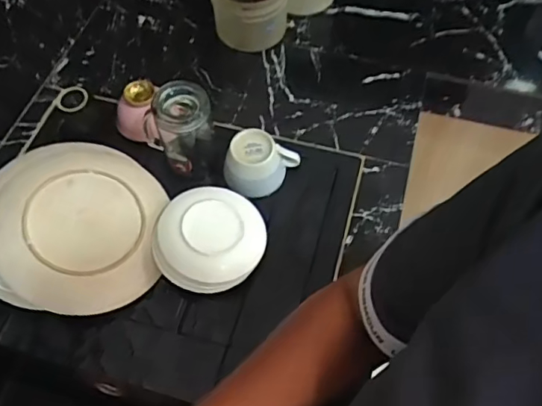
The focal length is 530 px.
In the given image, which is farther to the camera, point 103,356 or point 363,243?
point 363,243

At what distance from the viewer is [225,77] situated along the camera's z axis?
1.041 meters

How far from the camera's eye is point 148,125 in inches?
29.65

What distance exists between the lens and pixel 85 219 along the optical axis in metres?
0.670

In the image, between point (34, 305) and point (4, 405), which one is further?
point (4, 405)

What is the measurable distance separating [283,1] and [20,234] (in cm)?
53.9

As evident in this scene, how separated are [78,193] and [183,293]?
7.40 inches

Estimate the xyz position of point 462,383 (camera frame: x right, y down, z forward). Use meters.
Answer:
(0.097, 0.091, 0.265)

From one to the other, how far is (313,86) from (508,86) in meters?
0.324

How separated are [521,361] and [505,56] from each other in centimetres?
78.0

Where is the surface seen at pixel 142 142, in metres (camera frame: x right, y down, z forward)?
(-0.196, -0.092, 0.801)

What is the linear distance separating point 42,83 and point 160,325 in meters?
0.461

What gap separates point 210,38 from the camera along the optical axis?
94.3cm

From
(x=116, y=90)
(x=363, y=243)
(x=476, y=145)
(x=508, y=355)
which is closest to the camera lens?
(x=508, y=355)

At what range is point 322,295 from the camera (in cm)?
45.8

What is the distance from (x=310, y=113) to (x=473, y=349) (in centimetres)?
60.9

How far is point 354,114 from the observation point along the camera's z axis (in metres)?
0.825

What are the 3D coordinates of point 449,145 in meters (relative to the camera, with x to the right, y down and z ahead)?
(0.339, -0.110, 1.002)

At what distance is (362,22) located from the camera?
1003mm

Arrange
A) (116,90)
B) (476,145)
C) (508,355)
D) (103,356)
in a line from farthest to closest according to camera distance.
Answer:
(476,145) > (116,90) > (103,356) > (508,355)

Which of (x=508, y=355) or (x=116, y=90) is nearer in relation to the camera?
(x=508, y=355)

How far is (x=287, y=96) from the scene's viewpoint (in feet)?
2.814

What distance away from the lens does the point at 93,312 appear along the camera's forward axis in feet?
2.155
